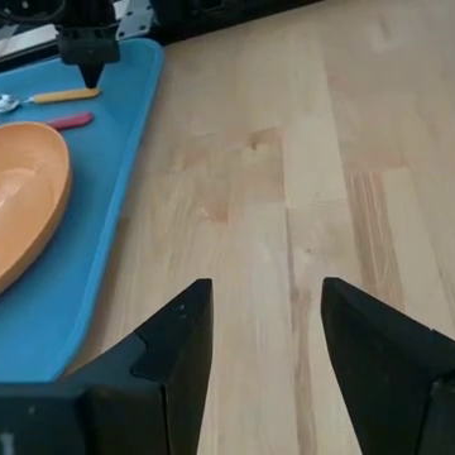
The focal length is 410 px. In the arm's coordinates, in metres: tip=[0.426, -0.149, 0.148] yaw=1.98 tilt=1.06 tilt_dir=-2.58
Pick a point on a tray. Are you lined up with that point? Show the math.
Tray: at (14, 343)
Spot straight below the gripper: (322, 437)
Error right in the image ~ -0.229 m
Error up in the image ~ 0.082 m
Image right, in the arm's axes = (cos(yaw), sin(yaw)) = (cos(1.98), sin(1.98)) = (-0.398, 0.917)
Image up, in the arm's axes = (-sin(yaw), cos(yaw)) = (-0.917, -0.398)
Move = error right * image right + error up * image up = -0.229 * (-0.398, 0.917) + 0.082 * (-0.917, -0.398) = (0.016, -0.243) m
Target = tip + move = (0.426, -0.149) + (0.016, -0.243) = (0.442, -0.392) m
Distance to move = sqrt(0.016**2 + (-0.243)**2) = 0.244 m
Lined up (within 0.02 m)? 0.244 >= 0.02, so no
